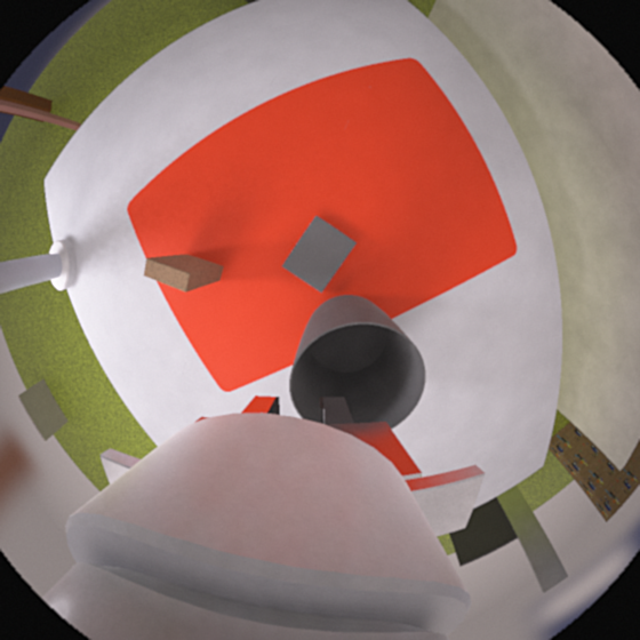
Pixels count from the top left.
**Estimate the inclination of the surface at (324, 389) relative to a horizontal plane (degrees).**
88

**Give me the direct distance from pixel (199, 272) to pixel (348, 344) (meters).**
0.177

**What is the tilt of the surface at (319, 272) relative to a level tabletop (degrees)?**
0

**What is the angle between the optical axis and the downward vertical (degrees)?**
16

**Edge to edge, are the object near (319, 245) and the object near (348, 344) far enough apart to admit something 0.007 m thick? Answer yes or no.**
Yes.

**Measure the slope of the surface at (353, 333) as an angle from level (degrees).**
0

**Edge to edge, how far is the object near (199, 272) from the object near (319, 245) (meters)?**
0.070

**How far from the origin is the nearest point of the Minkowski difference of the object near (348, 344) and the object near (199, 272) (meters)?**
0.110

